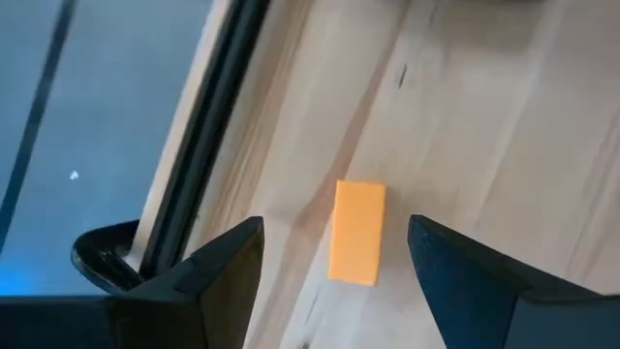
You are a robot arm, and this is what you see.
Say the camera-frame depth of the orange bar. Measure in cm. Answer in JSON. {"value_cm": 18.5}
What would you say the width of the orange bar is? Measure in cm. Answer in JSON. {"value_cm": 3.0}
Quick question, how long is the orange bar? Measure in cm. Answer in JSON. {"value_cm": 6.0}
